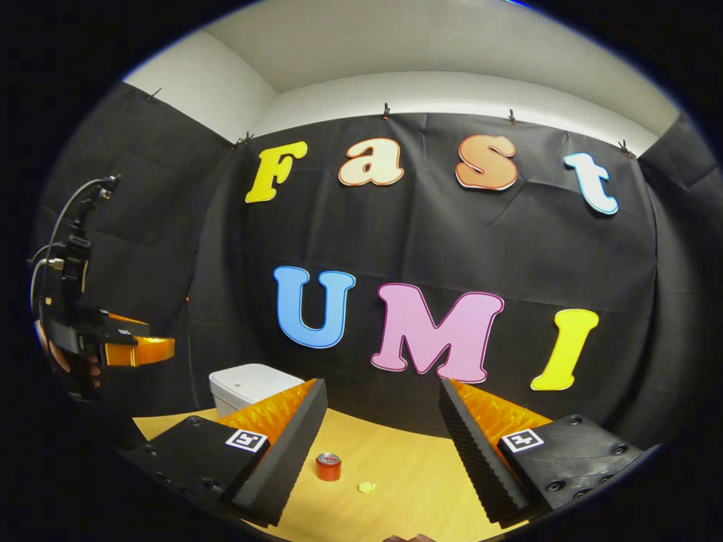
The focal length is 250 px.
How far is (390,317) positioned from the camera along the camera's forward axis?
2.219 ft

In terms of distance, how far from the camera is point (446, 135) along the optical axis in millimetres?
693

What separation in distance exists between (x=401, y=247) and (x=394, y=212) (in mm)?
132

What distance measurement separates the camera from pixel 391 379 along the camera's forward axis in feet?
2.202

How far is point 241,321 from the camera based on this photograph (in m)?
0.979

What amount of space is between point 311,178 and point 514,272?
80.7 centimetres

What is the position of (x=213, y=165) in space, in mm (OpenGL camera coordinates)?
(-847, 672, -1026)

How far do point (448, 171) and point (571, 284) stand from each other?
0.544 metres

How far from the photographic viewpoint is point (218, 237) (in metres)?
0.983

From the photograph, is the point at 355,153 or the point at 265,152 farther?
the point at 265,152

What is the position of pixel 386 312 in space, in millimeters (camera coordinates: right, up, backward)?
(73, -138, -683)

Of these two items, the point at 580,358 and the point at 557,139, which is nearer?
the point at 580,358

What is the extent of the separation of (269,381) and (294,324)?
0.324m

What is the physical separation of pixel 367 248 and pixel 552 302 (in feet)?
1.902

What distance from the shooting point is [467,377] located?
567 millimetres

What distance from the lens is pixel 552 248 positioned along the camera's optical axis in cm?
50.2

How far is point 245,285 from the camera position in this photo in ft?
3.132

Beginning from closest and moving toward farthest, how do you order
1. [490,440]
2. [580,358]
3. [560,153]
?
[490,440], [580,358], [560,153]

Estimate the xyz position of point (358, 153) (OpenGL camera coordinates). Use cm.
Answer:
(-2.3, 51.3, -81.5)

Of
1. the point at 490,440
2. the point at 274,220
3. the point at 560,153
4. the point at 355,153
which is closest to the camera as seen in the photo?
the point at 490,440

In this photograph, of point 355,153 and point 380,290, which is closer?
point 380,290

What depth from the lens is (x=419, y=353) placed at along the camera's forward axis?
2.071 feet

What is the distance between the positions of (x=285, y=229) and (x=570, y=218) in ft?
3.211
